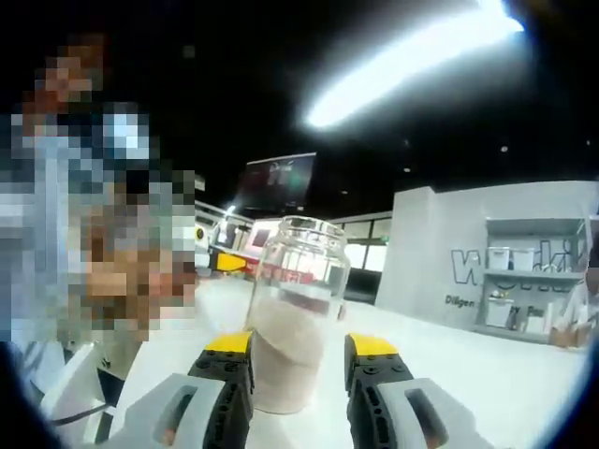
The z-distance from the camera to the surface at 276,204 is 42.5 in.
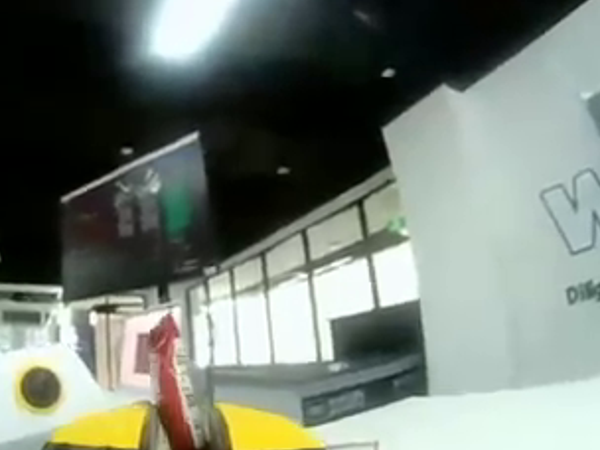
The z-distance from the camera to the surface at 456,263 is 106.3 in.
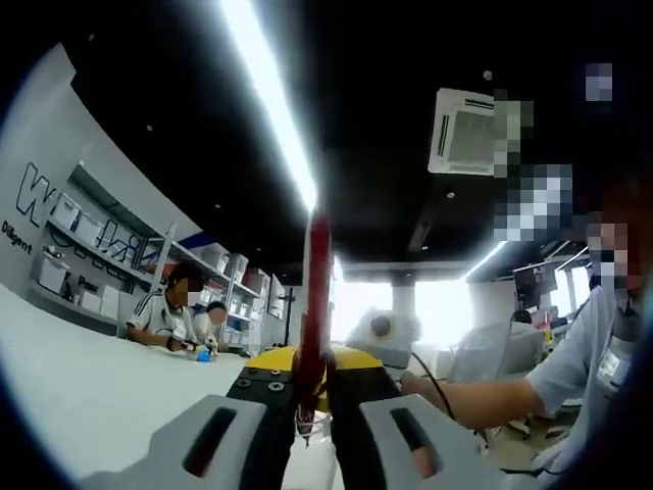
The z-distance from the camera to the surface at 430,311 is 178.6 in.
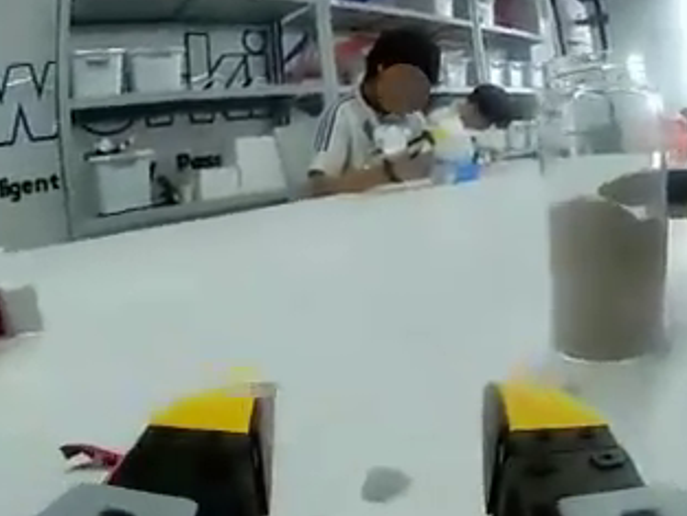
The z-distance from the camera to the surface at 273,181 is 94.7 in.
